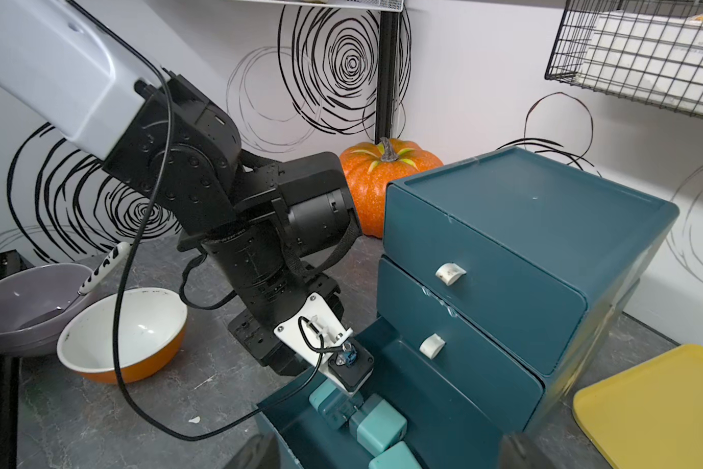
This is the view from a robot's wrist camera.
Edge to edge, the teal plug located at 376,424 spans 1.8 inches.
